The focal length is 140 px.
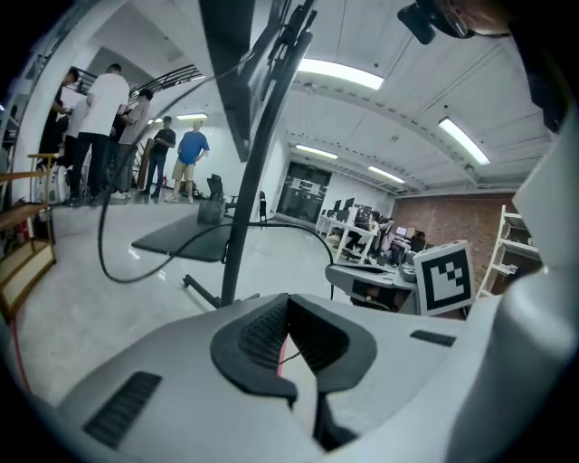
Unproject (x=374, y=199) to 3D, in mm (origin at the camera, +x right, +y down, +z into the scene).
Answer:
(3330, -1134, 4690)

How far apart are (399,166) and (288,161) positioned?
12.435ft

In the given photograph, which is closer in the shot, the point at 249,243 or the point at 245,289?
the point at 245,289

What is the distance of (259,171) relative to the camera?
0.383m

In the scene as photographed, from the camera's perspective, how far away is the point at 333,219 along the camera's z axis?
327.7 centimetres

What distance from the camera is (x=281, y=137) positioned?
10.983ft

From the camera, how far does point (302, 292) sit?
130.9 cm

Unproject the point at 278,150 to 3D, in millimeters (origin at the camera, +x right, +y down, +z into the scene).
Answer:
(-281, -2187, 3505)

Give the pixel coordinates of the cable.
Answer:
(121,280)

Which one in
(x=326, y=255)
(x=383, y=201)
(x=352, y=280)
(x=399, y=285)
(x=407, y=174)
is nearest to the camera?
(x=399, y=285)

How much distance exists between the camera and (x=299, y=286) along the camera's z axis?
4.652ft

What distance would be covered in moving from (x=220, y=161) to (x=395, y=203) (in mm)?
6328

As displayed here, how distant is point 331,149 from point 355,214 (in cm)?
260.6

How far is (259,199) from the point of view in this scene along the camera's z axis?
335.7 centimetres

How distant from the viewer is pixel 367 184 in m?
4.701

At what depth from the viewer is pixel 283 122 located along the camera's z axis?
3.083 meters

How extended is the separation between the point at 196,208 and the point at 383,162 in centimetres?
517.4

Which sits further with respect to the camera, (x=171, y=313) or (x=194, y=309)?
(x=194, y=309)
